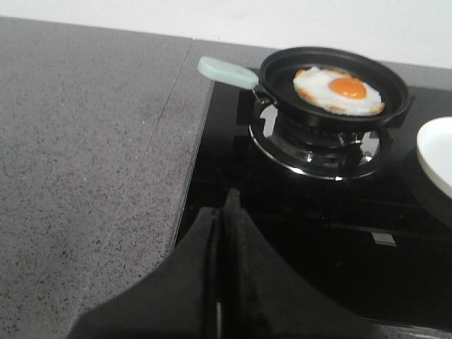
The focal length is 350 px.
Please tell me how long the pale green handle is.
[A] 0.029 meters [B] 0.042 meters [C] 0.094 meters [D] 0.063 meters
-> D
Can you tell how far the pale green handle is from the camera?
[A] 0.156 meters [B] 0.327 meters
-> B
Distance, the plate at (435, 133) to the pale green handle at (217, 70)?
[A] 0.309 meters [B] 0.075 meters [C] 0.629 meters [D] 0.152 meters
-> A
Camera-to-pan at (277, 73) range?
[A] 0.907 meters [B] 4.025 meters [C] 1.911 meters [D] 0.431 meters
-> D
